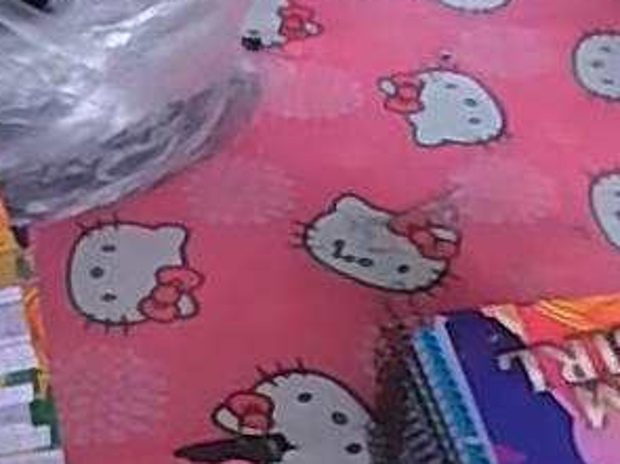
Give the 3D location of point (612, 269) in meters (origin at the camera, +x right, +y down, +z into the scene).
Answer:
(0.175, 0.022, 0.742)

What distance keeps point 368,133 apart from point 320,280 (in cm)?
14.2

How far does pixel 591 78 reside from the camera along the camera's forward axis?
884 mm

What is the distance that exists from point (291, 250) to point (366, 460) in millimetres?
150

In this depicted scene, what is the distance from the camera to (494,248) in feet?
2.44

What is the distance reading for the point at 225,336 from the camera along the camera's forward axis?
669 millimetres

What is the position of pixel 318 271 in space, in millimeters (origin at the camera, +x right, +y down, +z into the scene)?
(4, 23, 711)

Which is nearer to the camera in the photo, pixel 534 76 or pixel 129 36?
pixel 129 36

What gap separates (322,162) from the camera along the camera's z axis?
78.3cm

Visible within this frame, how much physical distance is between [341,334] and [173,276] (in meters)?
0.10

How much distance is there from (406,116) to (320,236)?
0.14 metres

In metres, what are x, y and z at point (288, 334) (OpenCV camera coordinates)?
(-0.012, 0.056, 0.675)

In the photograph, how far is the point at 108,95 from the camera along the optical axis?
655mm

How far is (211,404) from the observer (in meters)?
0.63

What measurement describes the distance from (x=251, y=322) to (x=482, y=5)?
38.1cm

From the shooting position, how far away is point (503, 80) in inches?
34.17

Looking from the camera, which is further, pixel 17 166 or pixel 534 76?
pixel 534 76

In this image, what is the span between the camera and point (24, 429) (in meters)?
0.52

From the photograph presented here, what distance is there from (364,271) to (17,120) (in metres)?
0.21

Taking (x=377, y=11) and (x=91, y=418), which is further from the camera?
(x=377, y=11)

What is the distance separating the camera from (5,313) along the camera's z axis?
0.51 metres
